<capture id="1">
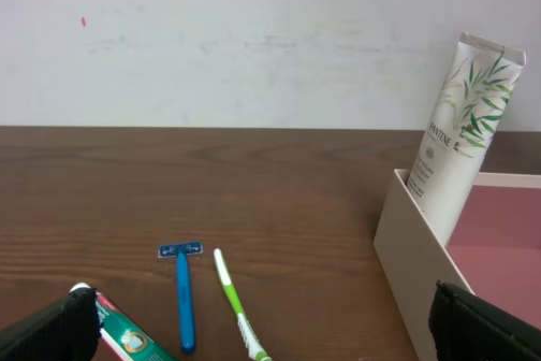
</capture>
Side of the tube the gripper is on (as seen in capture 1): left
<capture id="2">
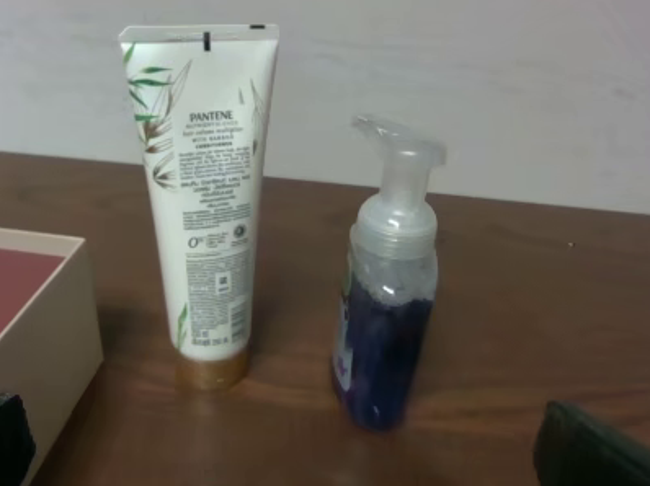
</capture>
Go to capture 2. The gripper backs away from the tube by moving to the right.
